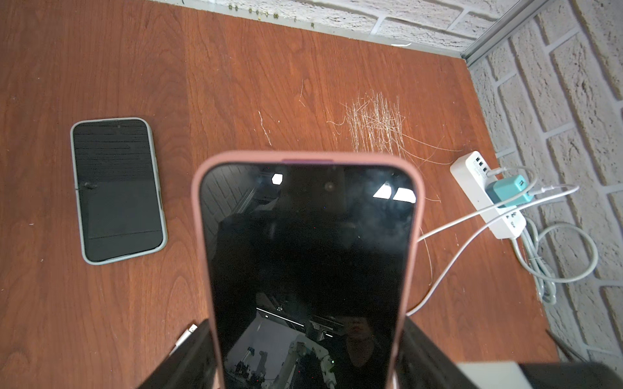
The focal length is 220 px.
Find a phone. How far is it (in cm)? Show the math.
Pixel: (115, 168)
Edges: (110, 119), (126, 258)
Size in the image = sqrt((126 - 110)^2 + (258 - 119)^2) = 140 px
Real size: about 15.0 cm
Depth = focal length * real size / size in the image = 220 * 15.0 / 140 = 23.6 cm
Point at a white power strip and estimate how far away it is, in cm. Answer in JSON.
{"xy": [470, 168], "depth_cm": 38.8}
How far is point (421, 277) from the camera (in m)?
0.342
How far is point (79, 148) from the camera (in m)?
0.237
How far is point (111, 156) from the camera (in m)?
0.243
